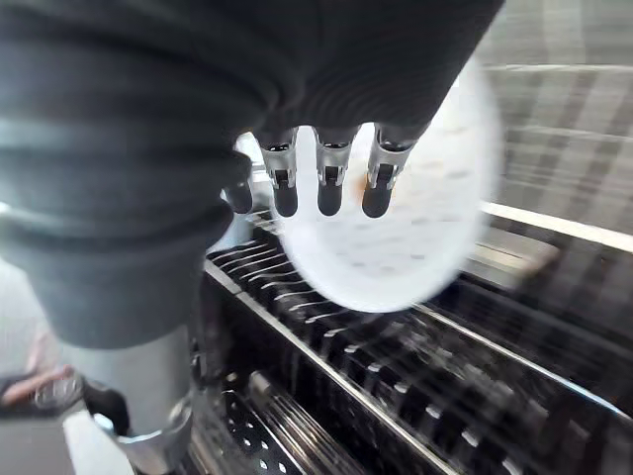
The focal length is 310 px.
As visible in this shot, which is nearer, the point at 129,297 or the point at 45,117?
the point at 45,117

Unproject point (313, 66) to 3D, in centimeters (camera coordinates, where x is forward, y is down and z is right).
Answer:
(6.6, -4.0, 0.3)

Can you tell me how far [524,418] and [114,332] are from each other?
0.633 ft

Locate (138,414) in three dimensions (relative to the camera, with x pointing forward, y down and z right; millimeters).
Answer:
(93, 48, -48)

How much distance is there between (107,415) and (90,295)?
0.047 metres

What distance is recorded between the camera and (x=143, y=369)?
0.279ft

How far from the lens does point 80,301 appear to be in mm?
68

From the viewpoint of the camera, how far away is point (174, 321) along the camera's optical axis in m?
0.082

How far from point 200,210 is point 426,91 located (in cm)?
6.5

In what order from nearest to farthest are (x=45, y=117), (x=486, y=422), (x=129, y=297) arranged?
(x=45, y=117), (x=129, y=297), (x=486, y=422)

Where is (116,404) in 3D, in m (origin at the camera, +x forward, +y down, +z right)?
(0.090, 0.043, -0.053)

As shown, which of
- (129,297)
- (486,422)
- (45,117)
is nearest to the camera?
(45,117)

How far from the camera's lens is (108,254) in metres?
0.062

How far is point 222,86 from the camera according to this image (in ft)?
0.188

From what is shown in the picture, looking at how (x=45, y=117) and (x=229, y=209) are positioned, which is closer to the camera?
(x=45, y=117)

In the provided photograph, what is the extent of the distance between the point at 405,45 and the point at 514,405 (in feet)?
0.604

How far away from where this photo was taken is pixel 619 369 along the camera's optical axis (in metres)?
0.176

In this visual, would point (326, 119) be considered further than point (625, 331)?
No

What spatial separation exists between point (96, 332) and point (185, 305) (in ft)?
0.066

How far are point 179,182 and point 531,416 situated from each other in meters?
0.201

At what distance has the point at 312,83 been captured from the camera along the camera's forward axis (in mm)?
71

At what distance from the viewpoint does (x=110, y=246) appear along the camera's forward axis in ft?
0.203

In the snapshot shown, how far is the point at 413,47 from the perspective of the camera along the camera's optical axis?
67 mm
